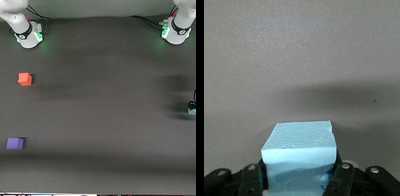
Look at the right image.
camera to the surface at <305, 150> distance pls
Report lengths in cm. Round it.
12 centimetres
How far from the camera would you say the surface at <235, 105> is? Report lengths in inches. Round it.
7 inches
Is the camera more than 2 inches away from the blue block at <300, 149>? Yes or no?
yes
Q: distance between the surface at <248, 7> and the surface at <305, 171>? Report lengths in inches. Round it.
6 inches
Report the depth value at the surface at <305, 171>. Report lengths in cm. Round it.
12 centimetres
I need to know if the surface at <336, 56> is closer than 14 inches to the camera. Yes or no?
yes
